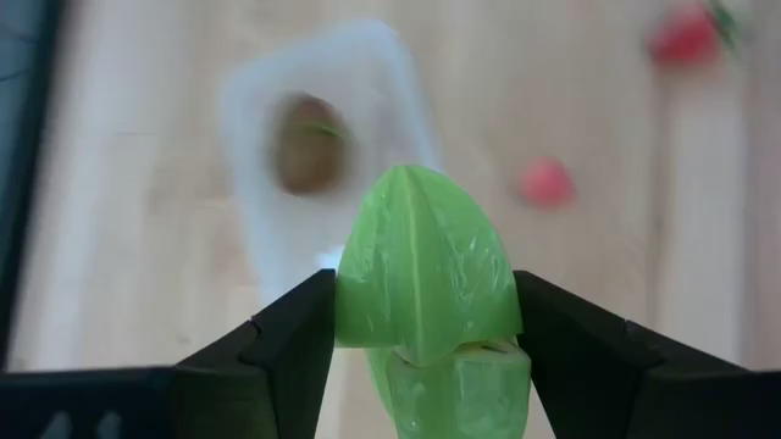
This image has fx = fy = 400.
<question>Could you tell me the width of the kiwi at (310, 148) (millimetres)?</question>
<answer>45 mm</answer>
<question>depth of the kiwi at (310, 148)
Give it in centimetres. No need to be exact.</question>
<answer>25 cm</answer>
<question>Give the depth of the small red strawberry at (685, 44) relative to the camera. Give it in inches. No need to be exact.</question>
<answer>10 in</answer>
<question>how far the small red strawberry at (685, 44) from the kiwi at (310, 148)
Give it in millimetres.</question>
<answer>243 mm</answer>
